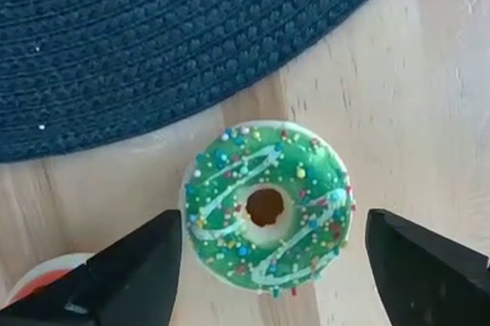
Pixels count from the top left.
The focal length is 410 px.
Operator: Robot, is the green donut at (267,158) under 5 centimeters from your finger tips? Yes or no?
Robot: yes
